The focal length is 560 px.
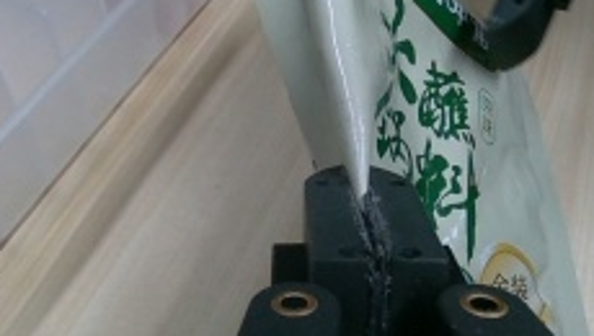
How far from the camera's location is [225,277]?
0.652 feet

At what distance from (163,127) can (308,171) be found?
64 mm

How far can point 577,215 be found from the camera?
0.228 meters

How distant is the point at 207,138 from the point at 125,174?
3.7 centimetres

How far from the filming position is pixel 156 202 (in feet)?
0.706

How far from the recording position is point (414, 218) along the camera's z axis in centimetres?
8.6

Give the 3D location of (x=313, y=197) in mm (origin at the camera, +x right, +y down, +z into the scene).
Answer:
(3, 5, 95)

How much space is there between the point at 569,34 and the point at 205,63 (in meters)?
0.194

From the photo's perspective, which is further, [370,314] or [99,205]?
[99,205]

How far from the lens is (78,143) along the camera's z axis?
0.217 m

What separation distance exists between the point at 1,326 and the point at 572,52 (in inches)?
11.26

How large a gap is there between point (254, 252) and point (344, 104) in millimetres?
118

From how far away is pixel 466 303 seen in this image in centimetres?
7.1

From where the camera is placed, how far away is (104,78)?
0.703 ft

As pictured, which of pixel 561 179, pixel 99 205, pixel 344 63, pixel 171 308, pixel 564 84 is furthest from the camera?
pixel 564 84

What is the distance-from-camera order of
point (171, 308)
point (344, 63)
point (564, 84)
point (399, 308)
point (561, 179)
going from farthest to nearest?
point (564, 84), point (561, 179), point (171, 308), point (344, 63), point (399, 308)

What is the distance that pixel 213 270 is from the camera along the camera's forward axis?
7.89 inches

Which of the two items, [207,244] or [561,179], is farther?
[561,179]

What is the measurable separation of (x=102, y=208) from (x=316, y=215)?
14.5 centimetres

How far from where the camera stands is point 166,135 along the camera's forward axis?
0.236 meters

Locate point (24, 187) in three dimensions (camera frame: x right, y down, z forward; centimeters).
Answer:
(-9.3, 0.7, 19.3)

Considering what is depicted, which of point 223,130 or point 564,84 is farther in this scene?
point 564,84

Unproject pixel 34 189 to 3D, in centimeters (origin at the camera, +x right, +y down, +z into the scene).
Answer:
(-9.3, 0.8, 20.0)
